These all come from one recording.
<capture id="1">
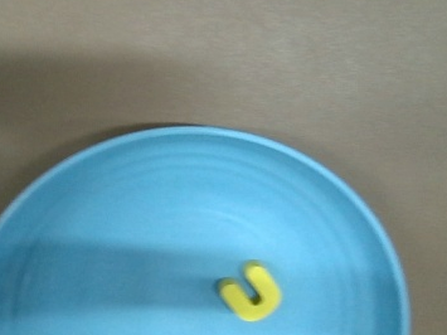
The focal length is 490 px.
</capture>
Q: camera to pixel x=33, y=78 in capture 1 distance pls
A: approximately 203 millimetres
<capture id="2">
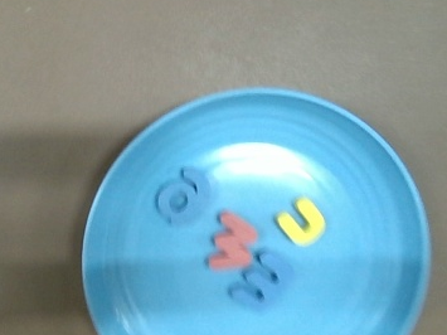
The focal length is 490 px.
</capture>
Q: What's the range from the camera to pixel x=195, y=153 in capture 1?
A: approximately 207 millimetres
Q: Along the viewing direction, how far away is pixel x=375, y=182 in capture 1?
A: approximately 232 millimetres
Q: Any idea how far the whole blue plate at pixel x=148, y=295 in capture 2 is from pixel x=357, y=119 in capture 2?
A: approximately 156 millimetres
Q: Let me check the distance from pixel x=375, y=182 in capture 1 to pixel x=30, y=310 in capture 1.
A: approximately 169 millimetres
